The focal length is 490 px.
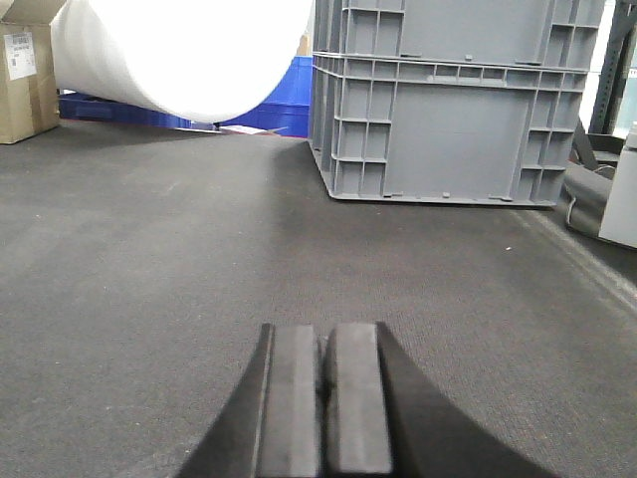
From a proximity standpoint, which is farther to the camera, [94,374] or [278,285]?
[278,285]

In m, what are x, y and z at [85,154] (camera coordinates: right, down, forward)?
(-0.484, -0.139, 1.031)

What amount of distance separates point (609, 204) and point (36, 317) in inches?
28.76

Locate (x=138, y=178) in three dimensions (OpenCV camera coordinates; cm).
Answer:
(-32.6, -7.8, 89.9)

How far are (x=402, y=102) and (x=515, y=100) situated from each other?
0.604 ft

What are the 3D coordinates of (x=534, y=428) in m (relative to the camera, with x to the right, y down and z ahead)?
(0.151, 0.145, 0.349)

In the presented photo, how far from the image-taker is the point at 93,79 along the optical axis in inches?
48.61

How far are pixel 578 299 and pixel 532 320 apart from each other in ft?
0.295

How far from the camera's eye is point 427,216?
31.46 inches

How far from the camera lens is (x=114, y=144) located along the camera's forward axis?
114.4 centimetres

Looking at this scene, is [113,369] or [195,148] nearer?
[113,369]

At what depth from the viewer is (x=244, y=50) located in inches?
51.40

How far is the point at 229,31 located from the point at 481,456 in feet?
4.317

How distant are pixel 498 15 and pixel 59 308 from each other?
0.719m

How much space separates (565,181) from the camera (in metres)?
1.078

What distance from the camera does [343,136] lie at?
2.666 ft

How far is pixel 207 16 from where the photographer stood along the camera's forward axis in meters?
1.201

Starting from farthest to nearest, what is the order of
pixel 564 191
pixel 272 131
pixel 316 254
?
pixel 272 131 > pixel 564 191 > pixel 316 254

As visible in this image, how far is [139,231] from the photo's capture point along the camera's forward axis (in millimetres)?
660

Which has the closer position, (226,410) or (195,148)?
(226,410)

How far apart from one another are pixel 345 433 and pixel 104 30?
4.016 feet

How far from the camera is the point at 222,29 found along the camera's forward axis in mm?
1239

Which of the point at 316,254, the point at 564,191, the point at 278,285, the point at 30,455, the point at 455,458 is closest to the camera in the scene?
the point at 455,458
